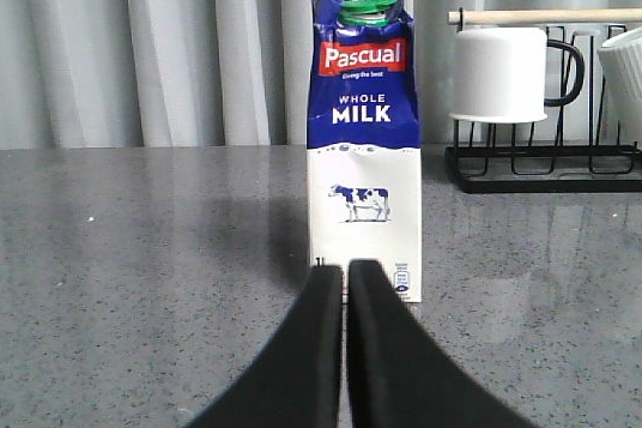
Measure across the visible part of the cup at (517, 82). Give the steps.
True size ≈ 8.8 cm
Endpoints: (517, 28), (517, 122)
Size in pixels = 122 - 28 = 94 px
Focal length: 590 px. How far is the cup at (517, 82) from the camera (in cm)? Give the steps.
Distance from the camera = focal length * true size / size in pixels = 590 * 8.8 / 94 = 55.2 cm
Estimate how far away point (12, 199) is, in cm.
59.4
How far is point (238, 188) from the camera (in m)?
0.619
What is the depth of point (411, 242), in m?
0.379
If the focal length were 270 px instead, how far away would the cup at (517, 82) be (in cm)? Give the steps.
Distance from the camera = focal length * true size / size in pixels = 270 * 8.8 / 94 = 25.3 cm
